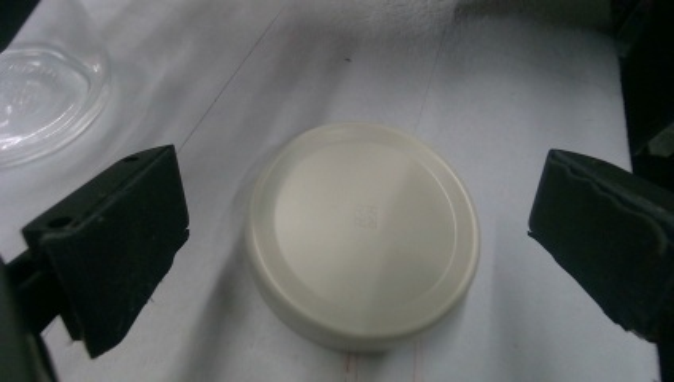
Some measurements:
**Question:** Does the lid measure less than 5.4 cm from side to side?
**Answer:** no

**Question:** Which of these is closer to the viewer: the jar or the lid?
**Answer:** lid

